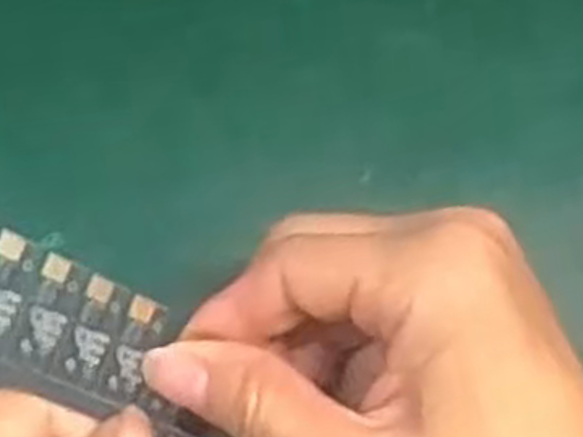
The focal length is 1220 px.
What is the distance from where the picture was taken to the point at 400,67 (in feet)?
1.16

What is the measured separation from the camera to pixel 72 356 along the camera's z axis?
272 mm

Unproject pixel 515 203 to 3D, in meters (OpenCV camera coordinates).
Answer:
(0.062, -0.004, 0.341)

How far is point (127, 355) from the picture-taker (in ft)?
0.92

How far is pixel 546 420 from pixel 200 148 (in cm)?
13.9

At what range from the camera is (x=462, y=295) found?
244mm

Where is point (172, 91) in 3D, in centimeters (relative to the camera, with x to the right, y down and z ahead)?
(-3.4, -3.6, 34.8)

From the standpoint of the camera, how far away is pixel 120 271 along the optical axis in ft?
1.08

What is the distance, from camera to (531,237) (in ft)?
1.10

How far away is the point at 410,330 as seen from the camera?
248 mm

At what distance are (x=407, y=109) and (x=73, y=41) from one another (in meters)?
0.10

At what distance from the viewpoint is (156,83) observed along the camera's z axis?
349 mm

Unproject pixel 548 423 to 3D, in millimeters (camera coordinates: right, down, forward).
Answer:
(52, 41, 246)

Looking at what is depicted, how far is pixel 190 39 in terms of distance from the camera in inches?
13.87

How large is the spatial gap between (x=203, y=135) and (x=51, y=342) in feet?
0.32
